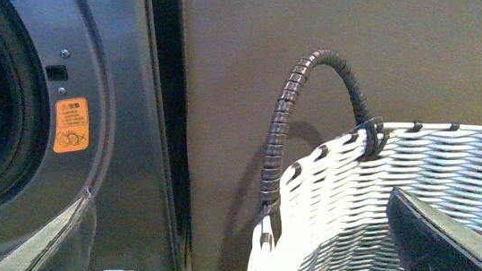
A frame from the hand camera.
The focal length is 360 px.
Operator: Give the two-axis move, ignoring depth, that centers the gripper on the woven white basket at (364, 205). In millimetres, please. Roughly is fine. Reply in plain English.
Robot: 151 mm right and 180 mm down in the end effector's frame.
